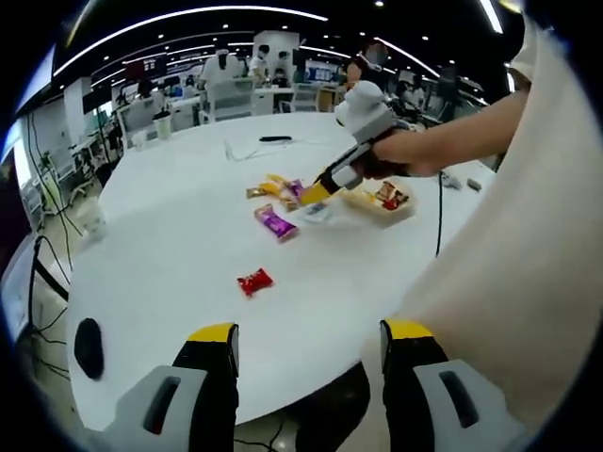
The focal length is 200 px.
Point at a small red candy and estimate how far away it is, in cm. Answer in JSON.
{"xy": [256, 282], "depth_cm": 26.2}
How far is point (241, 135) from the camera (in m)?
0.725
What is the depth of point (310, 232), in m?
0.357
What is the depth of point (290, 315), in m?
0.243
